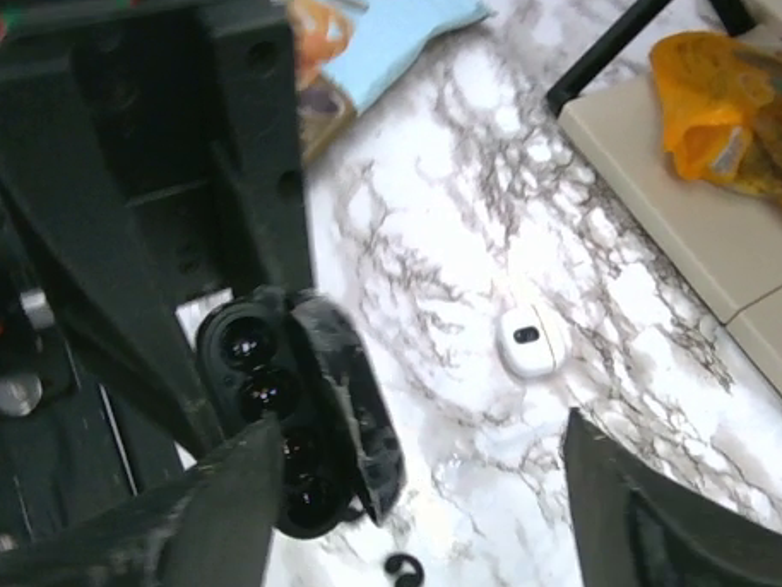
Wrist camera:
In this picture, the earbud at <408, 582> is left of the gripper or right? Left
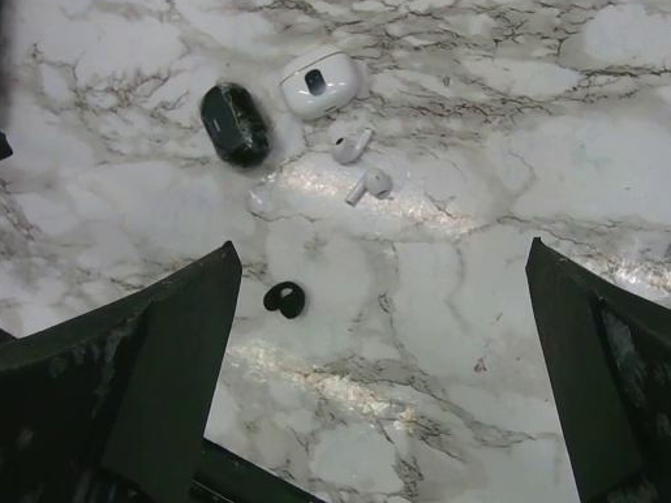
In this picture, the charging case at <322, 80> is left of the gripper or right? Left
